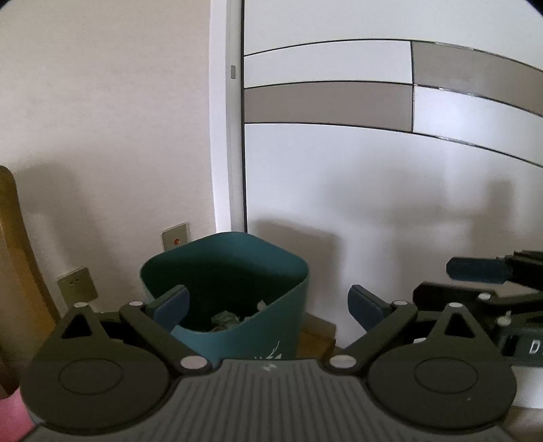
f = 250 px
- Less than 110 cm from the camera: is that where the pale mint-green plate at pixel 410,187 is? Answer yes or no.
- The camera can't see the pale mint-green plate from here.
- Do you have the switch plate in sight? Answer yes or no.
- yes
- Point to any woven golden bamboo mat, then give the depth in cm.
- I can't see the woven golden bamboo mat here.
